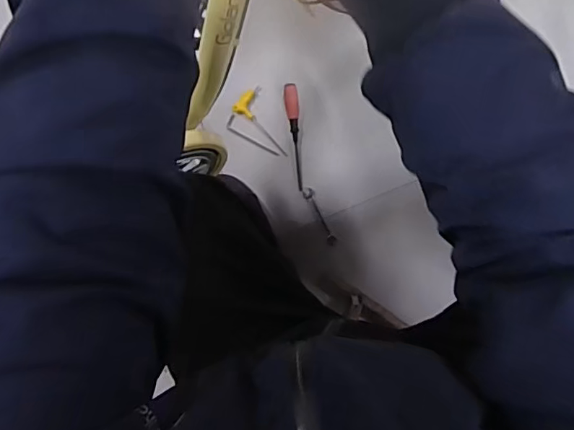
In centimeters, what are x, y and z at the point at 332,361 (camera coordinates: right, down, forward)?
(3.0, 9.7, 33.6)

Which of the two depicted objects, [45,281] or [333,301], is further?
[333,301]

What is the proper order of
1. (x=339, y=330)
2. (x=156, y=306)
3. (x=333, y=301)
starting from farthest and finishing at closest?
(x=333, y=301), (x=339, y=330), (x=156, y=306)

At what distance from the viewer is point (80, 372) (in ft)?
0.926

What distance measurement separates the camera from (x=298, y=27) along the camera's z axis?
3.037ft

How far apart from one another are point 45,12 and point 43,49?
19mm

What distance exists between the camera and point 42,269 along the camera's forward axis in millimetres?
278

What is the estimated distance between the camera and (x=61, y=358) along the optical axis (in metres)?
0.278

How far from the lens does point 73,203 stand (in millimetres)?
284

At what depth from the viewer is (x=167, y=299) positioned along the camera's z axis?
1.064 feet

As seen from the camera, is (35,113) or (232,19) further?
(232,19)

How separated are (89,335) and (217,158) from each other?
52.9 centimetres

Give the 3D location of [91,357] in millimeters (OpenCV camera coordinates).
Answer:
(-107, 78, 286)

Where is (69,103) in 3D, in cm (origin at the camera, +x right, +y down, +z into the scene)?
(-11.6, -6.0, 28.1)

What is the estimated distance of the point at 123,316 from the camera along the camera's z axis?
0.984ft

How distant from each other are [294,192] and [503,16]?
730mm

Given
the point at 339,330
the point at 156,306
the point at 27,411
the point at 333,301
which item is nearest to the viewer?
the point at 27,411

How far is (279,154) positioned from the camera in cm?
99.4

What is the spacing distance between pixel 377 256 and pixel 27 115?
745mm

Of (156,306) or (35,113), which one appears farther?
(156,306)

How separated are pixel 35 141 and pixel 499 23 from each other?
0.849ft

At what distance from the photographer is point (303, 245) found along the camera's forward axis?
100.0 centimetres

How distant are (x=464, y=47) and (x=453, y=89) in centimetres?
2.4
